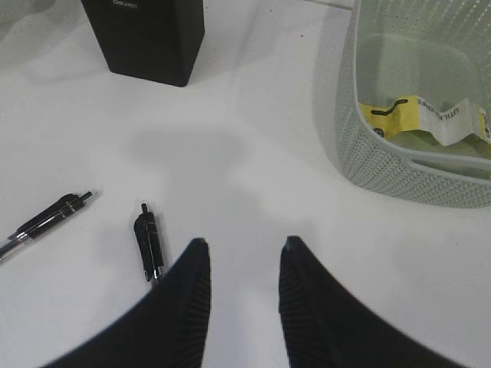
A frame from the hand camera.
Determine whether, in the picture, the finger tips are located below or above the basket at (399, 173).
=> The finger tips appear below the basket at (399, 173) in the picture.
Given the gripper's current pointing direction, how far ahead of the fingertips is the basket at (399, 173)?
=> 12.3 cm or so.
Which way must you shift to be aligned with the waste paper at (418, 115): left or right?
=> Right, I think.
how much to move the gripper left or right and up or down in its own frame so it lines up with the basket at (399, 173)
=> It's 10.5 cm right and 3.2 cm down in the gripper's frame.
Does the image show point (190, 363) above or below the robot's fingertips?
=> Point (190, 363) appears below the robot's fingertips in the image.
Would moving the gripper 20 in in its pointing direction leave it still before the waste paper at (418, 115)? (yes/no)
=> no
